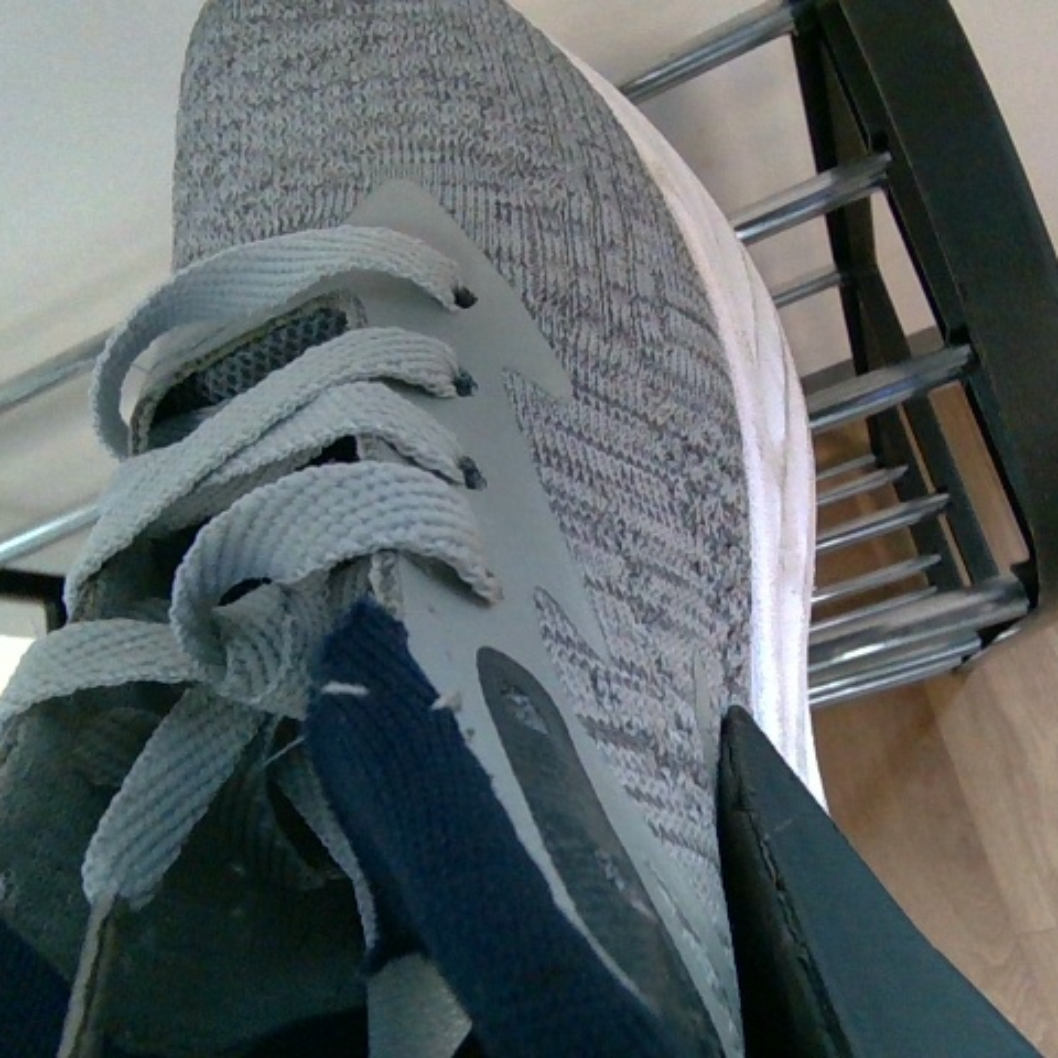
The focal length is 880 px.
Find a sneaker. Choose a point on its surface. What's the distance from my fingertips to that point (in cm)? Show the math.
Where the fingertips would meet: pixel (699, 737), depth ~ 10.0 cm
Sneaker: pixel (437, 574), depth ~ 6.6 cm
Ahead = object depth - fingertip depth = 6.6 - 10.0 = -3.4 cm
Right of the fingertips ~ -2.2 cm
Down from the fingertips ~ -2.0 cm
Total distance = sqrt(ahead**2 + right**2 + down**2) = sqrt((-3.4)**2 + (-2.2)**2 + (-2.0)**2) = 4.5 cm
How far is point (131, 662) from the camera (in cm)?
7.5
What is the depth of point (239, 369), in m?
0.092
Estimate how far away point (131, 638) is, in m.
0.077
